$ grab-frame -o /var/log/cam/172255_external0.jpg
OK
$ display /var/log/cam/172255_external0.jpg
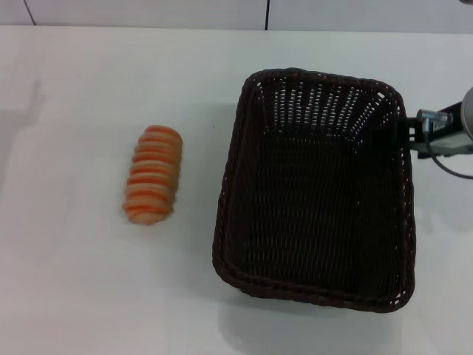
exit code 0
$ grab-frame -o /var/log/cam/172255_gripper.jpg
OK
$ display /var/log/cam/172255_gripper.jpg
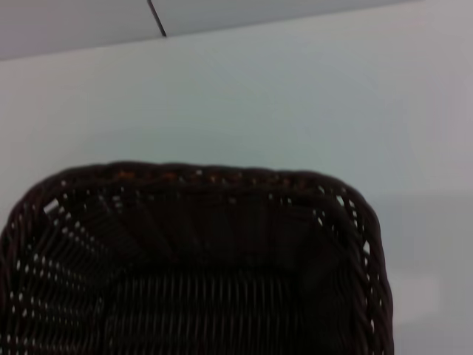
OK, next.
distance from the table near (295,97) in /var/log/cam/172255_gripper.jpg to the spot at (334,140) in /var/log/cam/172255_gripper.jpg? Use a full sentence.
The table near (295,97) in /var/log/cam/172255_gripper.jpg and the spot at (334,140) in /var/log/cam/172255_gripper.jpg sit about 49 millimeters from each other.
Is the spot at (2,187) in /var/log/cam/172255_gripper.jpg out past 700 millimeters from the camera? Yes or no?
No
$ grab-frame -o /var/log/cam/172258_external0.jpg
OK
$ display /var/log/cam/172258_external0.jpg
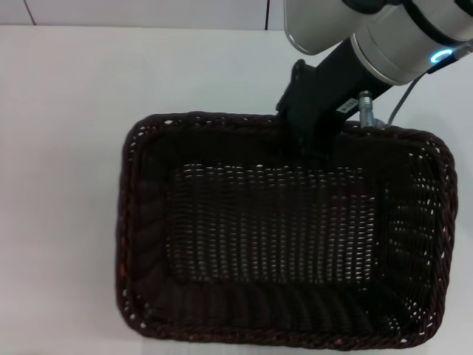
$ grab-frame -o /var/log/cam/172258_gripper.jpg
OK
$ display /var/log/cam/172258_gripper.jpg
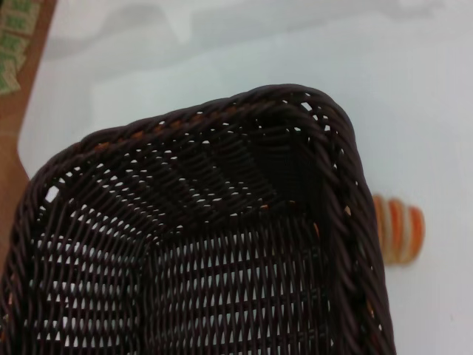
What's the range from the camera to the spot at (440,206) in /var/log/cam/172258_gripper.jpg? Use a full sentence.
The spot at (440,206) in /var/log/cam/172258_gripper.jpg has a depth from the camera of 338 millimeters.
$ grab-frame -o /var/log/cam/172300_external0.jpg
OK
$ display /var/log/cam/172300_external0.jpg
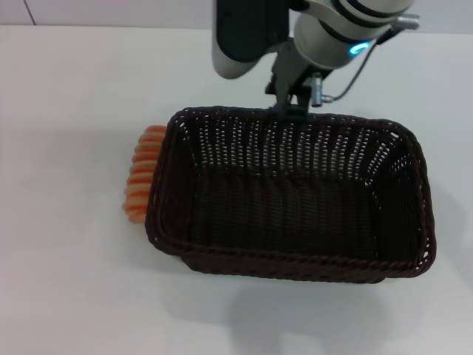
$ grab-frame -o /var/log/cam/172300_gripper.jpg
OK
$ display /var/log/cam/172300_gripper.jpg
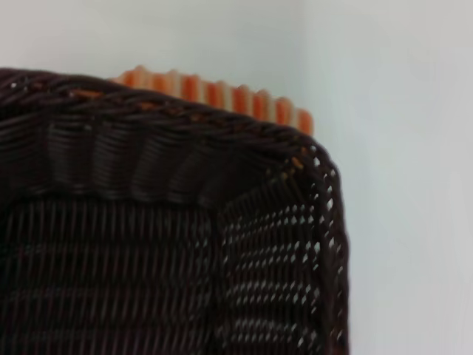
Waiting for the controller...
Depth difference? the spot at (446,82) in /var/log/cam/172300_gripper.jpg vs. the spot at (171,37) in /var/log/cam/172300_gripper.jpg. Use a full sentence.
The extra depth of the spot at (446,82) in /var/log/cam/172300_gripper.jpg over the spot at (171,37) in /var/log/cam/172300_gripper.jpg is 87 millimeters.
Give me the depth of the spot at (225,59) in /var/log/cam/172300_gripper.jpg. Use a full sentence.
The distance between the camera and the spot at (225,59) in /var/log/cam/172300_gripper.jpg comes out to 360 millimeters.
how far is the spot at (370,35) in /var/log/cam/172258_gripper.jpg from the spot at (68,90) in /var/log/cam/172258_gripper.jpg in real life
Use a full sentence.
The real-world distance between the spot at (68,90) in /var/log/cam/172258_gripper.jpg and the spot at (370,35) in /var/log/cam/172258_gripper.jpg is approximately 304 millimeters.
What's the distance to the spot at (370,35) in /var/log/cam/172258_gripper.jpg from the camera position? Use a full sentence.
As far as I can tell, the spot at (370,35) in /var/log/cam/172258_gripper.jpg is 388 millimeters from the camera.
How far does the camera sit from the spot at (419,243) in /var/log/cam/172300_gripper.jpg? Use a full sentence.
As far as I can tell, the spot at (419,243) in /var/log/cam/172300_gripper.jpg is 392 millimeters from the camera.
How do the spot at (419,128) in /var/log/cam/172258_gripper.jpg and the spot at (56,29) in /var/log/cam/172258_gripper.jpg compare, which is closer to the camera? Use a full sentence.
The nearer to the camera, of the spot at (419,128) in /var/log/cam/172258_gripper.jpg and the spot at (56,29) in /var/log/cam/172258_gripper.jpg, is the spot at (419,128) in /var/log/cam/172258_gripper.jpg.
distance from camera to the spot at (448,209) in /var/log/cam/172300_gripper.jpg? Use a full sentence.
Measured from the camera, the spot at (448,209) in /var/log/cam/172300_gripper.jpg is 408 millimeters away.
